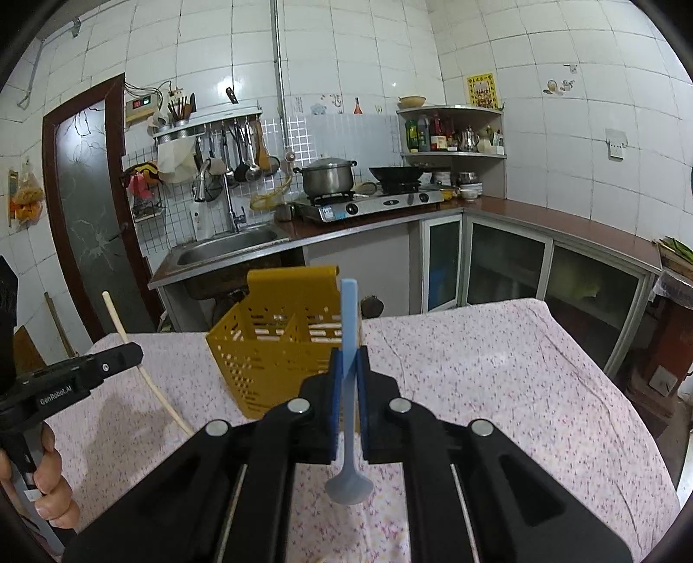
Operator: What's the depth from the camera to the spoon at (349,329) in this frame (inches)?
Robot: 4.4in
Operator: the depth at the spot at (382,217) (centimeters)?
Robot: 116.4cm
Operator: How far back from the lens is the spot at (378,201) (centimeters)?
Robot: 116.5cm
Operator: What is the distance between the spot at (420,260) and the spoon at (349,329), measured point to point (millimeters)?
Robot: 1276mm
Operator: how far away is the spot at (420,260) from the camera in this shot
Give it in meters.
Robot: 1.324m
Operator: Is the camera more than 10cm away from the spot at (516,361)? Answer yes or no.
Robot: yes
